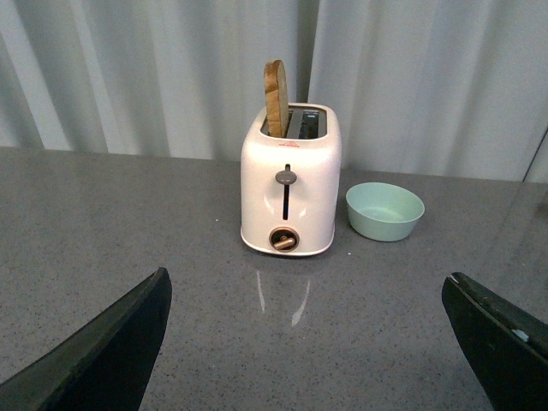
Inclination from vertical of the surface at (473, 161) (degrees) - 4 degrees
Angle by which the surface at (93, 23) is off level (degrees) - 87 degrees
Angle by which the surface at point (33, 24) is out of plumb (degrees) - 8 degrees
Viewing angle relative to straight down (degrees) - 60 degrees
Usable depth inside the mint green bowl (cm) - 4.1 cm
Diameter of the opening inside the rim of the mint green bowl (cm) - 11.7 cm
